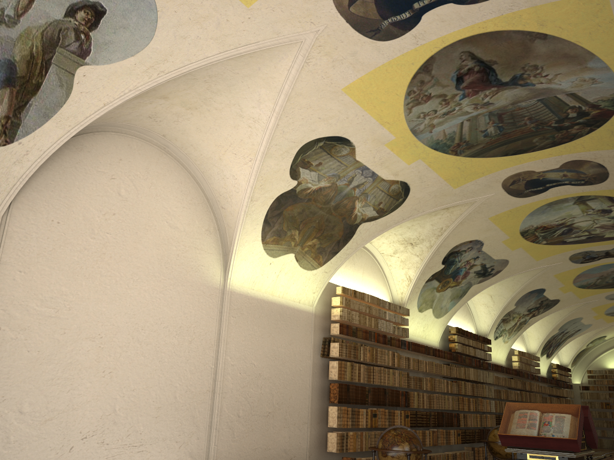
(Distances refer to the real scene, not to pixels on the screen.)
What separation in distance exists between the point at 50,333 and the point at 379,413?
364 inches

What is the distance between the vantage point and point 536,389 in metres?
27.6

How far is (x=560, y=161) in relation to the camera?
1248 cm

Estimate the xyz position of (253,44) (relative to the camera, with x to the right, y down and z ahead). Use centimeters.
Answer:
(-83, -304, 824)

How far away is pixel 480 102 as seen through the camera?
10250 mm

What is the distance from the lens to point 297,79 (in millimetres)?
9089

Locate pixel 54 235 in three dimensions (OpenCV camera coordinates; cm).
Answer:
(-403, -9, 849)

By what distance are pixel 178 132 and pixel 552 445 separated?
8613mm

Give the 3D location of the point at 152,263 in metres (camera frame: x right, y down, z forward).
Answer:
(-2.89, 0.42, 9.95)

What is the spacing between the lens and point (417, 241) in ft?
52.8

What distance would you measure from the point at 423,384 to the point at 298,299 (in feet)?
20.7

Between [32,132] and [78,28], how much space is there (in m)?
1.67

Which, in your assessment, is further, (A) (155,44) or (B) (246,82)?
(B) (246,82)

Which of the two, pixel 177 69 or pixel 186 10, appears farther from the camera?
pixel 177 69

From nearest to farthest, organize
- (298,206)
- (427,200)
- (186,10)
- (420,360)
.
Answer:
(186,10), (298,206), (427,200), (420,360)

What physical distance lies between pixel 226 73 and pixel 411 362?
36.3ft

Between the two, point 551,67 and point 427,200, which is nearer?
point 551,67

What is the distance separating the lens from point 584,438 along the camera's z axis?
941 cm

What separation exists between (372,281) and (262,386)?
19.8 feet

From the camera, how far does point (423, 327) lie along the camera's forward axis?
18.6 m

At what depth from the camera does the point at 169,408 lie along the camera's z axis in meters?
9.79

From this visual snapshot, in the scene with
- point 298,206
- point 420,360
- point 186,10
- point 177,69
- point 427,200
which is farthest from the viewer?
point 420,360

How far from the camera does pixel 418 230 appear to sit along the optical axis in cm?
1568
